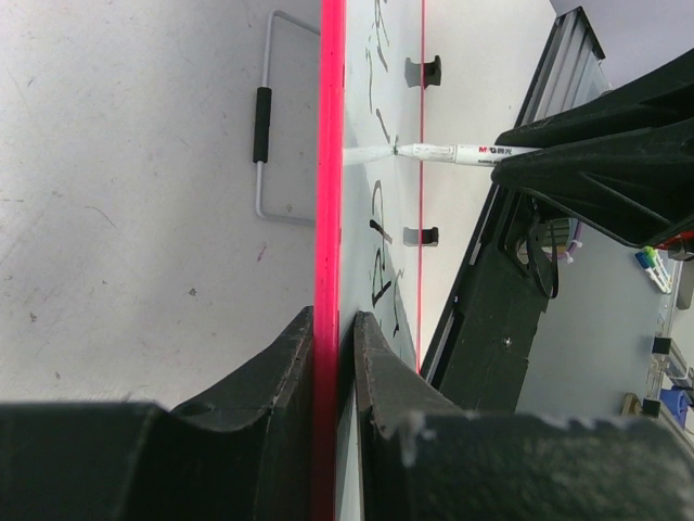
Operator: Which direction, left or right, do you sweep the black grip to get it farther from the gripper, as the camera sees it?
A: left B: right
Robot: A: left
Operator: From the camera's view, does the black grip add to the count of things on the gripper's right side?
A: yes B: no
Robot: B: no
